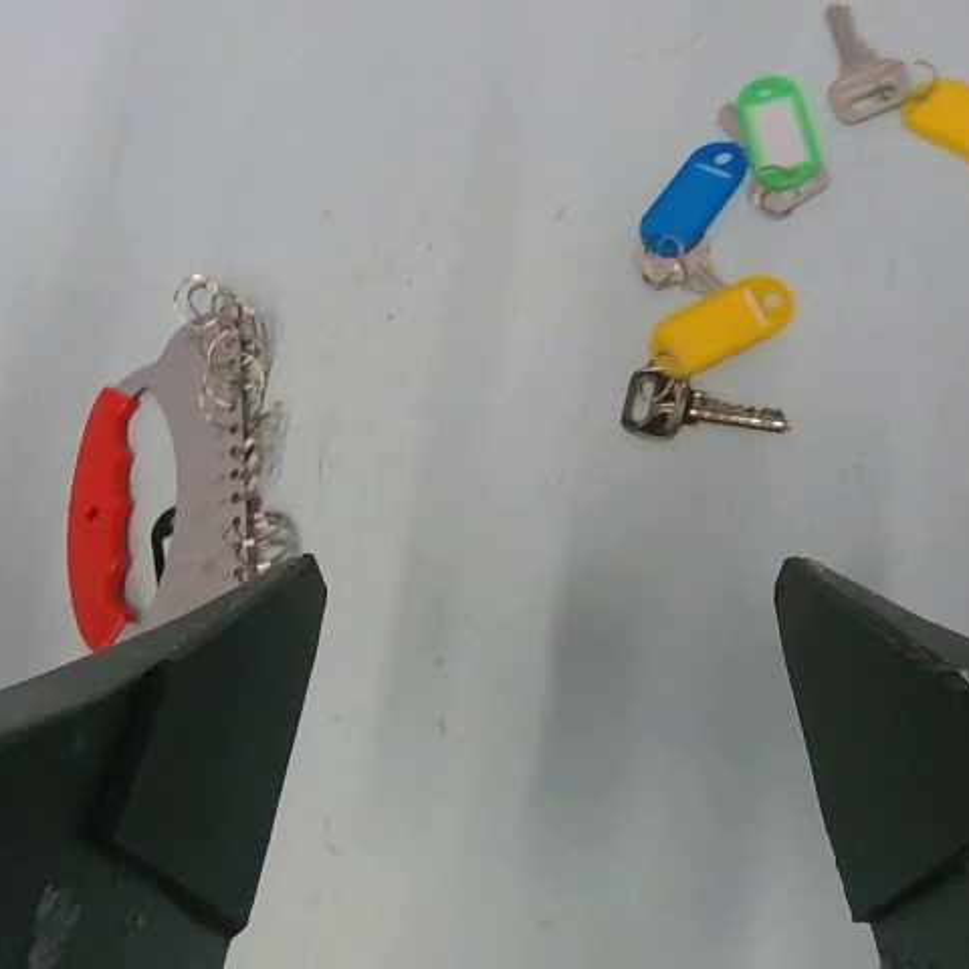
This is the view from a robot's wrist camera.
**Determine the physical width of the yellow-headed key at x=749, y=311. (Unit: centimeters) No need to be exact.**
2 cm.

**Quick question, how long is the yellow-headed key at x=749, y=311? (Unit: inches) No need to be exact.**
2 in.

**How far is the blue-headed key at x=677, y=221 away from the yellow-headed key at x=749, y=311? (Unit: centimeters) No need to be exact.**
5 cm.

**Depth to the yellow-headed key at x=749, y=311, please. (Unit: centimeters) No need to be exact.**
25 cm.

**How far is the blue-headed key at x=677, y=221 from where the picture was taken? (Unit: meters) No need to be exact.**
0.27 m.

